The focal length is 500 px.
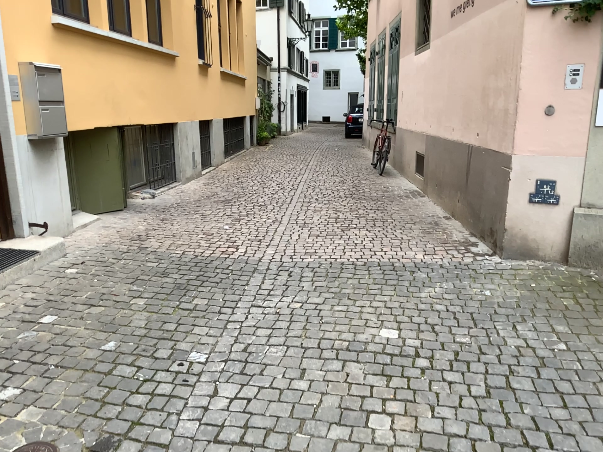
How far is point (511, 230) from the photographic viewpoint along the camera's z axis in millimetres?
4324

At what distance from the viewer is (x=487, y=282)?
387 centimetres

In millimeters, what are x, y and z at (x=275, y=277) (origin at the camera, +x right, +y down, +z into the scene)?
(-173, 428, 4141)

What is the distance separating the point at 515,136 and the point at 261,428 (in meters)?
3.24

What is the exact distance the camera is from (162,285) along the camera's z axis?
12.8ft

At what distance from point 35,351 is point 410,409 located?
80.5 inches

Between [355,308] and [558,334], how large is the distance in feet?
4.12

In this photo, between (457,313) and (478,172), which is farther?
(478,172)

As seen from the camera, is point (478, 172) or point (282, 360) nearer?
point (282, 360)

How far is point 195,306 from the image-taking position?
3533mm

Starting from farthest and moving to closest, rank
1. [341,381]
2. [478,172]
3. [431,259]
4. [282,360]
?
[478,172]
[431,259]
[282,360]
[341,381]

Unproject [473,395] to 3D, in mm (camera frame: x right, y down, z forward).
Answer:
(855, 818, 2412)

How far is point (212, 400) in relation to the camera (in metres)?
2.43

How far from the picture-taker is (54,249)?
4477 millimetres

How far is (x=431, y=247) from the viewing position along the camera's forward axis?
481 centimetres

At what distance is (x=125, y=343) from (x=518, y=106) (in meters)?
3.50

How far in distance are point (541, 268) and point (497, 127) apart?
131cm

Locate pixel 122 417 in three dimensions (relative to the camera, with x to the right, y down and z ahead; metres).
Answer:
(-0.79, 0.87, 2.28)

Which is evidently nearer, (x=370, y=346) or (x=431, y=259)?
(x=370, y=346)

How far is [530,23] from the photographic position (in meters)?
3.96

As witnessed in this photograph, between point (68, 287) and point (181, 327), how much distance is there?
112cm

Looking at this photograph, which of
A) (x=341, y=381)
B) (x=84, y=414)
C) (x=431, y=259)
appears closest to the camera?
(x=84, y=414)

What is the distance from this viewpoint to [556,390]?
243cm
